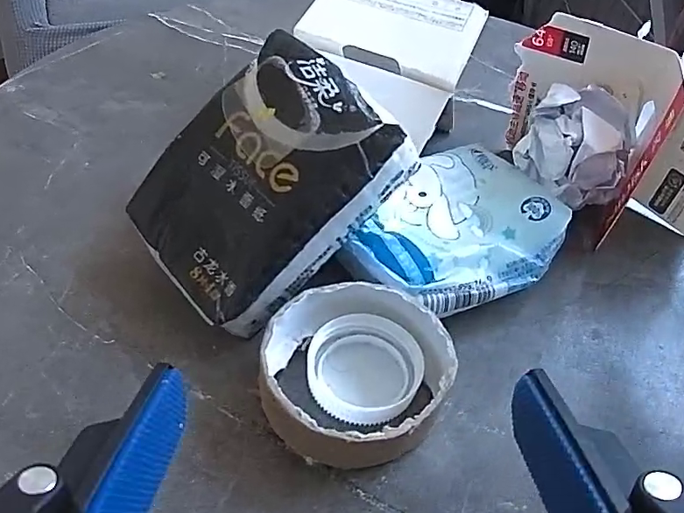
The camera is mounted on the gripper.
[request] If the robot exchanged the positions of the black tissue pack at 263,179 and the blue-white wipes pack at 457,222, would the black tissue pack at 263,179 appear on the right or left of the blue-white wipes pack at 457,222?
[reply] Right.
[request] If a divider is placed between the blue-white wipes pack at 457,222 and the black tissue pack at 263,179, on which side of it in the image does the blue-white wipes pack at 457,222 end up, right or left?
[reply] Right.
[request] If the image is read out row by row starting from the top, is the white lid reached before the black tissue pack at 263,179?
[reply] No.
